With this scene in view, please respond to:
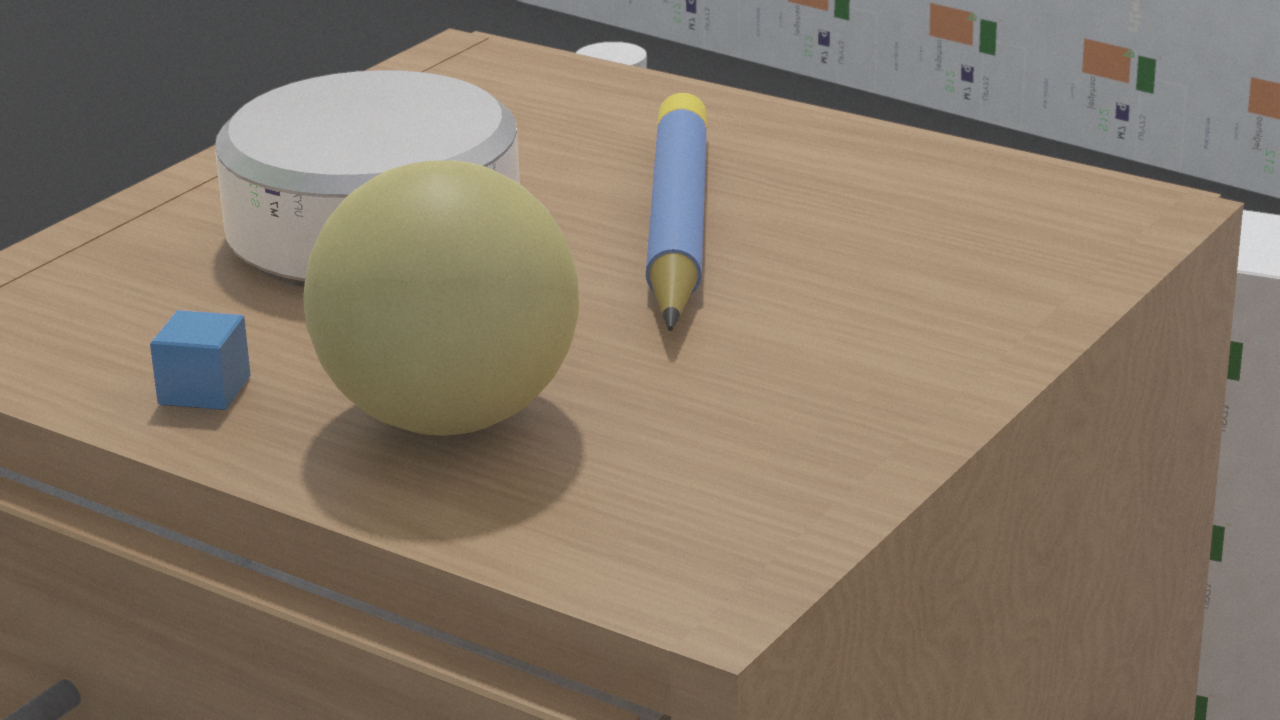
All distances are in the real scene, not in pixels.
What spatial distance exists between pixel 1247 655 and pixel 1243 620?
0.016m

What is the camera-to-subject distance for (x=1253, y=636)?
3.145 feet

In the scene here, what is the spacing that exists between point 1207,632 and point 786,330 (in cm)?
37.1

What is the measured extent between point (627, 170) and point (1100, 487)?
17.6 cm

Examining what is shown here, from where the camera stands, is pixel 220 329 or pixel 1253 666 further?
pixel 1253 666

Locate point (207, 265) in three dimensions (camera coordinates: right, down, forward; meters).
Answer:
(-0.122, -0.027, 0.706)

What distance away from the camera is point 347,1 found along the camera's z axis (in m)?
4.321

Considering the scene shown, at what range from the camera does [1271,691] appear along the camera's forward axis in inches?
38.03

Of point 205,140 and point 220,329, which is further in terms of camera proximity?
point 205,140

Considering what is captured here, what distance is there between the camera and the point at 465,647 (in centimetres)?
74.7

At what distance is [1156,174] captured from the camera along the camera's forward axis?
3.585 meters

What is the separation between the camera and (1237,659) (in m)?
0.966

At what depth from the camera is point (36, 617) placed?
63.9cm

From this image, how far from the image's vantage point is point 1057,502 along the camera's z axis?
0.656 meters

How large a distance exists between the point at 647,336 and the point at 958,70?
10.413 feet

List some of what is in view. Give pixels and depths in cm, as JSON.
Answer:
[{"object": "ball", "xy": [441, 297], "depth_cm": 57.5}]

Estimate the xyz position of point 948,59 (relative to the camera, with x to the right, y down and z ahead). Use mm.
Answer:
(465, -453, 3773)

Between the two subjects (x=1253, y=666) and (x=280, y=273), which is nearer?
(x=280, y=273)
